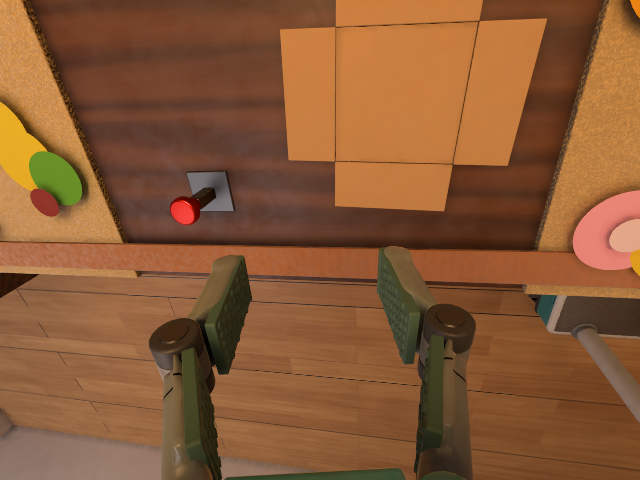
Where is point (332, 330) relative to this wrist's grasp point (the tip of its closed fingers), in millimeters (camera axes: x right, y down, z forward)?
(66, 439, 1463)

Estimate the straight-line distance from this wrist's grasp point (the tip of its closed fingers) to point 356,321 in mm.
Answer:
1469

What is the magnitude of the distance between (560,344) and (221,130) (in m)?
1.680

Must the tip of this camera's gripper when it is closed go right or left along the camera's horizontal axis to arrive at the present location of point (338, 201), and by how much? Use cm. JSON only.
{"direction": "right", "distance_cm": 2.7}

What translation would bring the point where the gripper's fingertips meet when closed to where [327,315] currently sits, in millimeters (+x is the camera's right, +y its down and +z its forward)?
(40, 353, 1421)

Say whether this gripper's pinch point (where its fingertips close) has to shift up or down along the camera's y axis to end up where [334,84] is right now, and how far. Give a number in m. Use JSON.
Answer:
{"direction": "up", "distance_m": 0.194}

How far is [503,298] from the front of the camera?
134.4cm

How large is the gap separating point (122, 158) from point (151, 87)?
4.56 inches

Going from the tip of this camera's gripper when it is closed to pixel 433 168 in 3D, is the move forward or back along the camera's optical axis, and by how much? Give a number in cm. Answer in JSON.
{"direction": "forward", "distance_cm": 24.1}

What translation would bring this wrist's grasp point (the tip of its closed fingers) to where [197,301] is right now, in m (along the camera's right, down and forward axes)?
(-0.041, 0.001, -0.023)

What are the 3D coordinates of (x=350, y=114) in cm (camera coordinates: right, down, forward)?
(3.5, -14.6, 36.5)

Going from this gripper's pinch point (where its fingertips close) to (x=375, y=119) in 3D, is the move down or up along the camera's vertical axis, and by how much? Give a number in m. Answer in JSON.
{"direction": "up", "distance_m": 0.160}

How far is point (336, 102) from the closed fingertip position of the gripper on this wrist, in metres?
0.290

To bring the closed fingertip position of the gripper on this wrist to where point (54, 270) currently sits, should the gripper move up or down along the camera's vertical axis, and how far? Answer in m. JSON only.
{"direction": "down", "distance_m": 0.034}

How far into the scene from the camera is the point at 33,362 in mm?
2225

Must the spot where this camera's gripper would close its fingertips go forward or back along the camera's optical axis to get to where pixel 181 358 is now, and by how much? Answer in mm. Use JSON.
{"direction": "back", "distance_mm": 42}

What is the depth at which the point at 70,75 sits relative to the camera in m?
0.401

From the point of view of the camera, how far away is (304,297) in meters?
1.525

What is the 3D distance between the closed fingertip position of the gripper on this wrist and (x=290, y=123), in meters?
0.295

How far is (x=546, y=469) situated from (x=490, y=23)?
247.2 centimetres
